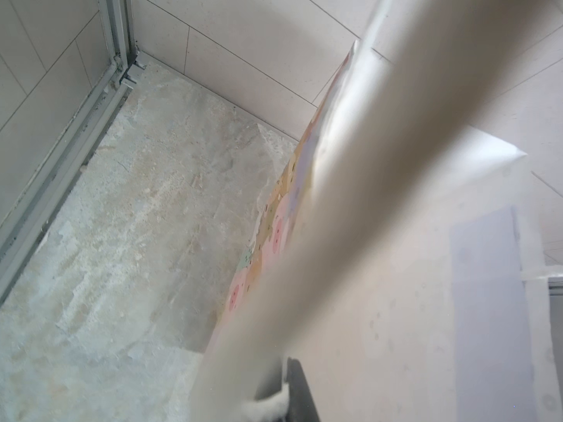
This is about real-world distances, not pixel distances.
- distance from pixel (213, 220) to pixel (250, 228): 59 mm
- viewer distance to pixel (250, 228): 415 mm
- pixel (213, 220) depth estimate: 393 mm
